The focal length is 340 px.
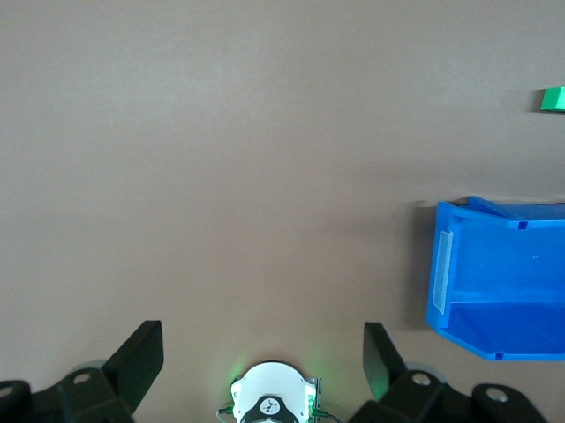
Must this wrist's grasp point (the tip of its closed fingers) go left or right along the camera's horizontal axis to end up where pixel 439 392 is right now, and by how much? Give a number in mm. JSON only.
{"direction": "right", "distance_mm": 56}

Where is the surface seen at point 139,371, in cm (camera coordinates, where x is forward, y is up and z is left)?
(12.8, -5.9, 5.5)

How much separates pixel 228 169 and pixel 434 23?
0.428 m

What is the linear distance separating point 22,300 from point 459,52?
98.5 cm

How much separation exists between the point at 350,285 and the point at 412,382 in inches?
23.65

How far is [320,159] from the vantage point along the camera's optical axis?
2.051 feet

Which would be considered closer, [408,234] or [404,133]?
[404,133]

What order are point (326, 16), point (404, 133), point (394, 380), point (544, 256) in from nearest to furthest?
1. point (394, 380)
2. point (326, 16)
3. point (404, 133)
4. point (544, 256)

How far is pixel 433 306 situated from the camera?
64.4cm

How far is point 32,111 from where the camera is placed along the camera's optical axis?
0.620 meters

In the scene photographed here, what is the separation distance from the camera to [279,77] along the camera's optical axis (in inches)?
23.19

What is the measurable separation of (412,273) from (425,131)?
0.275 m

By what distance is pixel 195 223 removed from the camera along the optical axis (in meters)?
0.667

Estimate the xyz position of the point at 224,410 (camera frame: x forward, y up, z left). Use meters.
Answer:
(0.745, -0.429, 0.132)

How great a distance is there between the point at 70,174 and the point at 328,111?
50.3 cm

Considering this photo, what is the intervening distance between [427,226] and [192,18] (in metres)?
0.561

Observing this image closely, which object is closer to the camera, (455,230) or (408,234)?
(455,230)

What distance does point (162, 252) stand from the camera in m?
0.687

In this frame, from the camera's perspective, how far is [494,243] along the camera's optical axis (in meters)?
0.652

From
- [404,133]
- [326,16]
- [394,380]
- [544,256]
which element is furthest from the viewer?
[544,256]

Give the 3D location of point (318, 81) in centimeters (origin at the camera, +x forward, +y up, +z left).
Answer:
(58.9, 23.1, -5.8)

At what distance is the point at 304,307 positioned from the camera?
2.324 ft

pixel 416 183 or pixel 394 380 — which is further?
pixel 416 183

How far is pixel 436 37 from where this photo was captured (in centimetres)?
56.2

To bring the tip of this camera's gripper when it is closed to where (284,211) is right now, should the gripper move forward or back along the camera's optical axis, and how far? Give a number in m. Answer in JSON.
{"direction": "forward", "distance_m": 0.489}

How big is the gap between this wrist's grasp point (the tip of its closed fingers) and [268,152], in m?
0.494

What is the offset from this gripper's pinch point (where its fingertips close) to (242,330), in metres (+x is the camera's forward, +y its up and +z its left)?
(0.564, -0.183, 0.080)
